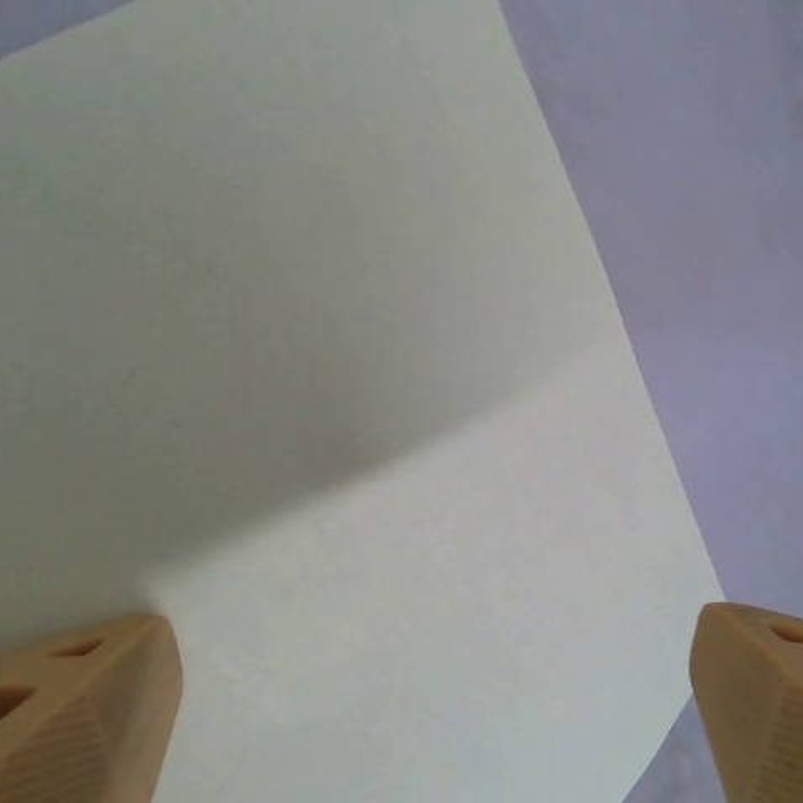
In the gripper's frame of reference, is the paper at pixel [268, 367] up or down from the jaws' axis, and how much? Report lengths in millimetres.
32 up
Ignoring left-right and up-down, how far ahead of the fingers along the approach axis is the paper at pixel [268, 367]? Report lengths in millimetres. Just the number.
22
